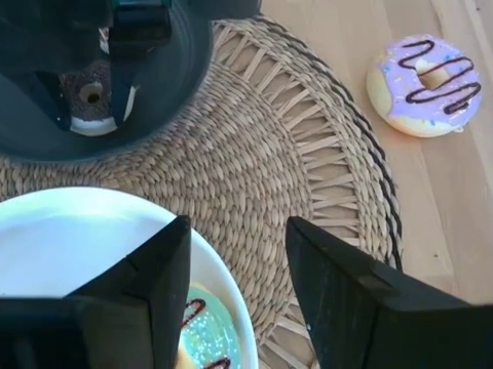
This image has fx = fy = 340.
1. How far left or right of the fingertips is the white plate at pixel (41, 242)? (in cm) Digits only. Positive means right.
-10.8
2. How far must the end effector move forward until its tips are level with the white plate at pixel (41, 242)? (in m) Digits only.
0.079
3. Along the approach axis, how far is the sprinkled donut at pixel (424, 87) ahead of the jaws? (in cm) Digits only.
16.0
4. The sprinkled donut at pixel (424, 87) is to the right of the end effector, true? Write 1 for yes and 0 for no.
1
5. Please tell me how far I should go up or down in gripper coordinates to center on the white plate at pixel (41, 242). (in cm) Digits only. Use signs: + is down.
4.8
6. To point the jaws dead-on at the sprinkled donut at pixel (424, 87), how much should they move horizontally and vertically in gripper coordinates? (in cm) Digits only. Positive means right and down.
[15.4, -3.6]
